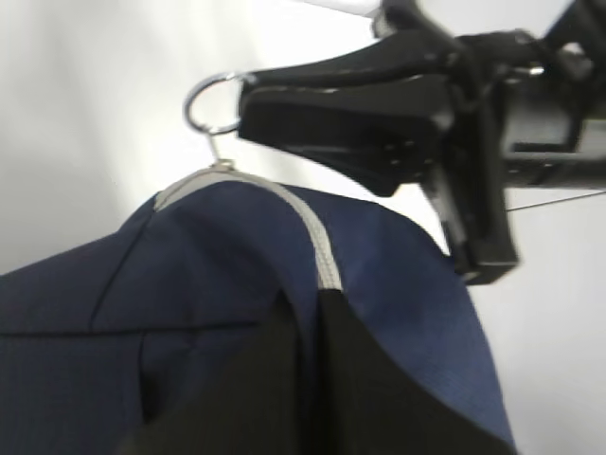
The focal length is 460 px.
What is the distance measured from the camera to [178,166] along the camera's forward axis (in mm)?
372

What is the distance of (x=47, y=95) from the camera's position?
1.009 ft

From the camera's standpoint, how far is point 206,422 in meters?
0.06

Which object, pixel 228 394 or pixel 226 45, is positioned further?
pixel 226 45

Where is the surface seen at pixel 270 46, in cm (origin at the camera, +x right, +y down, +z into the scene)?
(-3.5, -17.5, 49.8)

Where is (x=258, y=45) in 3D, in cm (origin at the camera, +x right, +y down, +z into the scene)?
(-4.6, -17.2, 48.4)

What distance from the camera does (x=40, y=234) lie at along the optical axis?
28.5 centimetres

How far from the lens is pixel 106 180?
1.066 ft

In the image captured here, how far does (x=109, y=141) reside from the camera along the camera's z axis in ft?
1.09

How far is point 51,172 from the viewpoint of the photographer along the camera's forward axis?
11.77 inches

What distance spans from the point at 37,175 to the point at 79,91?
0.228 ft

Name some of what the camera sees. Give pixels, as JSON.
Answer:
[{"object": "ring", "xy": [210, 100]}]

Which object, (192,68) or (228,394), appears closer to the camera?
(228,394)

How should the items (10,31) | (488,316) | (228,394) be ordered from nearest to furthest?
(228,394), (10,31), (488,316)

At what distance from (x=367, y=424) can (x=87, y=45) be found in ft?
1.16

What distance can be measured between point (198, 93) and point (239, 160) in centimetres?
6.8

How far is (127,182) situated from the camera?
33.6 cm
